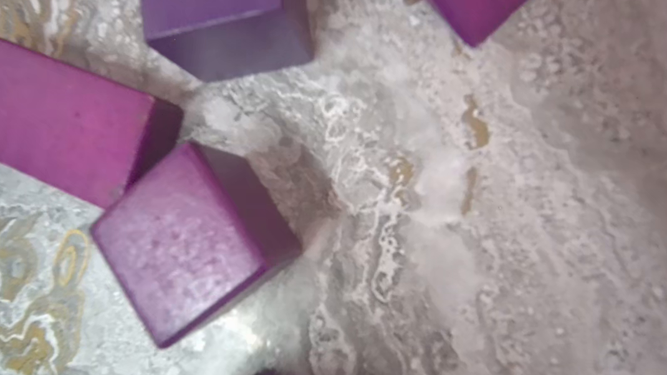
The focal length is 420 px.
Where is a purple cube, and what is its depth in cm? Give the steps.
Pixel: (196, 235)
Endpoints: (147, 174), (234, 300)
Apparent size = sqrt((234 - 147)^2 + (300 - 174)^2) = 153 px
Real size: about 2.9 cm
Distance = focal length * real size / apparent size = 420 * 2.9 / 153 = 8.0 cm
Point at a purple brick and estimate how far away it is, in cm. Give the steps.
Pixel: (54, 121)
Endpoints: (38, 179), (79, 69)
Apparent size = sqrt((79 - 38)^2 + (179 - 69)^2) = 117 px
Real size: about 2.8 cm
Distance = focal length * real size / apparent size = 420 * 2.8 / 117 = 10.1 cm
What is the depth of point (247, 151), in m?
0.111
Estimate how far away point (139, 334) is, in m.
0.118
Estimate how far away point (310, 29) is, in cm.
10.7
